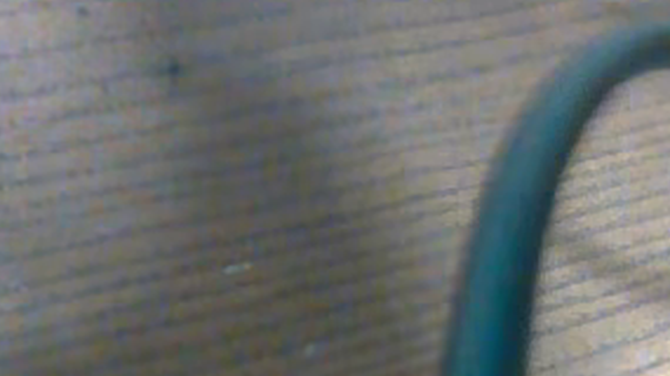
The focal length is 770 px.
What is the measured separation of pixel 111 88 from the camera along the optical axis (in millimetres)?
136

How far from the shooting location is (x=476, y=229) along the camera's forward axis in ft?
0.440

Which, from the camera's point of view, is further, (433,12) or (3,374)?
(433,12)

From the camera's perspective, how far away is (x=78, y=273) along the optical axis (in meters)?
0.126

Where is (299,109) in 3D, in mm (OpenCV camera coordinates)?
(-5, -13, 138)

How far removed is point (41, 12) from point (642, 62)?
0.355 ft

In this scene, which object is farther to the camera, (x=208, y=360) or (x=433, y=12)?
(x=433, y=12)

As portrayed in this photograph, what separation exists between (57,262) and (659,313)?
0.103 metres

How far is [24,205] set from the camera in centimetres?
12.8

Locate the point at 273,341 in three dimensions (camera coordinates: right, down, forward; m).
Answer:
(-0.009, 0.025, 0.125)

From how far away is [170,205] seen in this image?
0.131 m

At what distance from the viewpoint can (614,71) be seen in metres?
0.146

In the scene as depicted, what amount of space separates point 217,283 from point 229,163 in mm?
20

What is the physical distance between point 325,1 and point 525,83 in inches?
1.56

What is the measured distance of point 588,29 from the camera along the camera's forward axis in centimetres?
15.0

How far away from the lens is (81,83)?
0.136 meters

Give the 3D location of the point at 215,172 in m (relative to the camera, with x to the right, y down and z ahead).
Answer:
(-0.019, -0.002, 0.133)

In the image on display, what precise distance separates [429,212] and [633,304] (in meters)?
0.042

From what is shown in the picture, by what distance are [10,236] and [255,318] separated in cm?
3.8

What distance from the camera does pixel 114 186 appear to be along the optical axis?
0.131 meters
